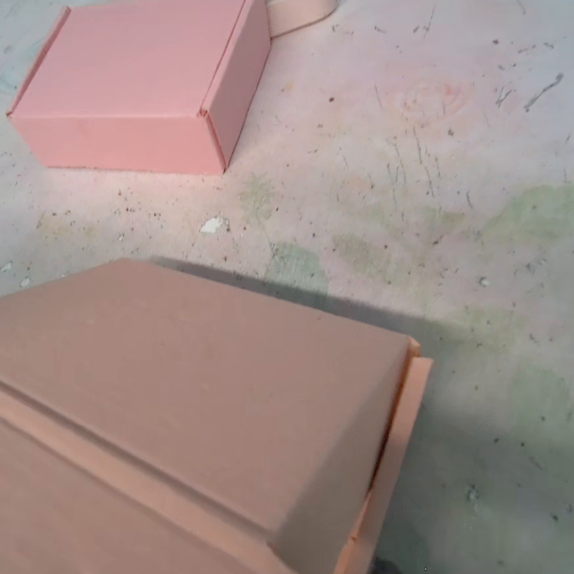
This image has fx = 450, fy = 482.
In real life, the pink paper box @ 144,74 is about 0.168 metres long.
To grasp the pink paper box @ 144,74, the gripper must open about 0.114 metres.
